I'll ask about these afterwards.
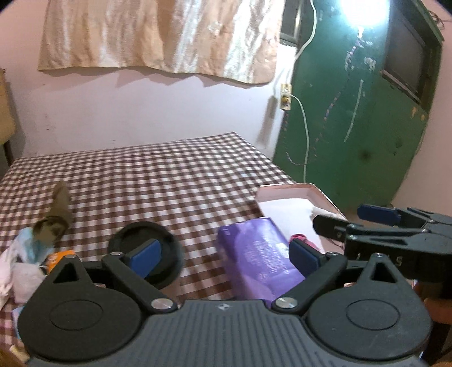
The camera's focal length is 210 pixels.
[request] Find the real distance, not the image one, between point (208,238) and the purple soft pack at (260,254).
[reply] 11.1 centimeters
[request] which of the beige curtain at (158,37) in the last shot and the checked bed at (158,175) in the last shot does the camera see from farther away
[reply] The beige curtain
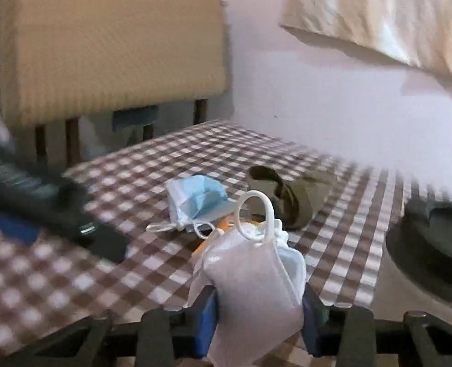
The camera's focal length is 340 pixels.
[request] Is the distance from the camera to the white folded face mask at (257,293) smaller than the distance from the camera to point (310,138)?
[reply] Yep
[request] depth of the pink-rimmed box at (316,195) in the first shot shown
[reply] 43.7 centimeters
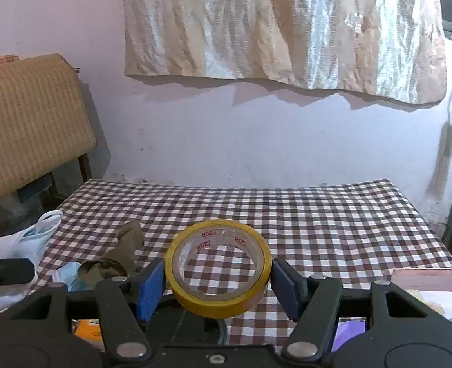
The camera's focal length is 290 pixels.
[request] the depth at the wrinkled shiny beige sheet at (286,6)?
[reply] 85.2 centimeters
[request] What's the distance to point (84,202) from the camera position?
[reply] 66.5 centimeters
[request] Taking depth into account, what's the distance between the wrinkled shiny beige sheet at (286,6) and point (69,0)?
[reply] 93.5 centimeters
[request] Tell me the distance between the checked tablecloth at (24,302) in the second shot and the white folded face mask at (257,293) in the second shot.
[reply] 19.5 centimeters
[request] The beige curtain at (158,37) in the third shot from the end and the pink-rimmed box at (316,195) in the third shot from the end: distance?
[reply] 85.1 centimeters
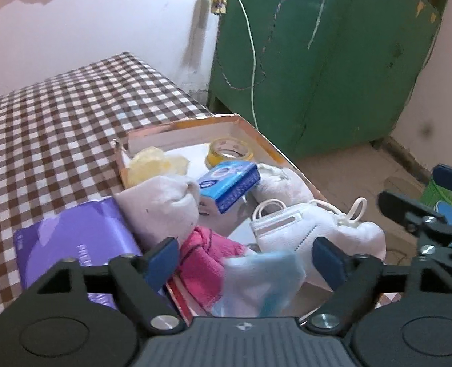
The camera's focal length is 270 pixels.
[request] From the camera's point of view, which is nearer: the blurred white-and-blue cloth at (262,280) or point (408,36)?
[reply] The blurred white-and-blue cloth at (262,280)
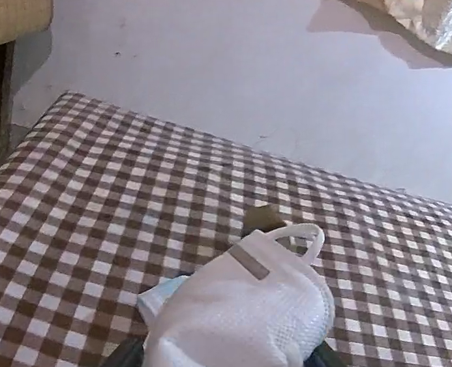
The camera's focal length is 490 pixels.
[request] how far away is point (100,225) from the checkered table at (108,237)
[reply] 1.7 centimeters
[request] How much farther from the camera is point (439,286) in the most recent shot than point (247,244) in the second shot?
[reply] 34.9 centimeters
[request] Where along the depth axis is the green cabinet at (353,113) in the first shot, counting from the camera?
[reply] 65.7 centimeters
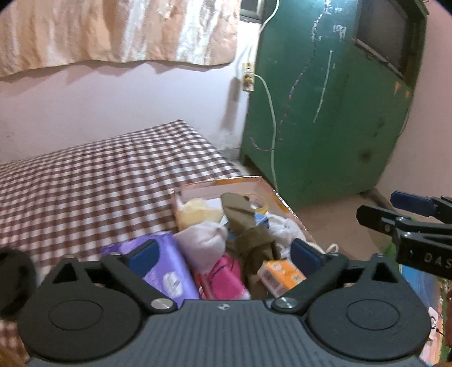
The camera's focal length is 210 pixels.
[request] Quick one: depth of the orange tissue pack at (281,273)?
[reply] 19.2 centimeters
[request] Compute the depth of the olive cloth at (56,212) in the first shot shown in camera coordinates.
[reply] 24.2 centimeters
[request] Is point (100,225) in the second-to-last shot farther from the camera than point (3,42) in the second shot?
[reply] Nope
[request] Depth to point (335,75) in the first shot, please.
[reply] 69.8 centimeters
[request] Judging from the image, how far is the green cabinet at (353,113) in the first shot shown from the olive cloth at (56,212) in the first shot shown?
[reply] 92.0 centimeters
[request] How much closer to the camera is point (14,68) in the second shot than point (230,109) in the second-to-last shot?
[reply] 45.1 centimeters
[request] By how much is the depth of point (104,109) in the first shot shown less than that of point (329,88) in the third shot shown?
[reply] 16.5 centimeters
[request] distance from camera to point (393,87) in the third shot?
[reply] 89.3 centimeters
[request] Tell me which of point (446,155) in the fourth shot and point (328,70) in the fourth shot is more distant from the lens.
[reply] Point (446,155) in the fourth shot
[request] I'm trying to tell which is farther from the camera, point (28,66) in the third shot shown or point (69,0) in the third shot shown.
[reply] Point (69,0) in the third shot shown
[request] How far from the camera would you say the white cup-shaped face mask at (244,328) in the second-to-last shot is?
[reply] 11.6 centimeters
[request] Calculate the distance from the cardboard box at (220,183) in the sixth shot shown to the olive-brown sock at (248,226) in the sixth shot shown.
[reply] 11.4 centimeters
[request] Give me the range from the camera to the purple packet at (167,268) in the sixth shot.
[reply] 17.5 centimeters
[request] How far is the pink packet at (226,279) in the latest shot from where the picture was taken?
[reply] 21.2 centimeters
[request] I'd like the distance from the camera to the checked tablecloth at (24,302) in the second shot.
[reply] 20.9 centimeters
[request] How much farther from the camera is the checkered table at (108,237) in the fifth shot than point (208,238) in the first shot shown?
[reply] 7.6 centimeters
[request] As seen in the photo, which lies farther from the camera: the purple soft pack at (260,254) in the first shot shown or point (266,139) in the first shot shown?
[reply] Point (266,139) in the first shot shown
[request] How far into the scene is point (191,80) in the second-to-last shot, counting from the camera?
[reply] 105.1 centimeters
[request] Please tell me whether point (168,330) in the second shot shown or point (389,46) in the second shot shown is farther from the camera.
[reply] Point (389,46) in the second shot shown
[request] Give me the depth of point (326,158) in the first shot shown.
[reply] 83.2 centimeters
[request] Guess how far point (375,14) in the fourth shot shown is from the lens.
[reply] 54.1 centimeters
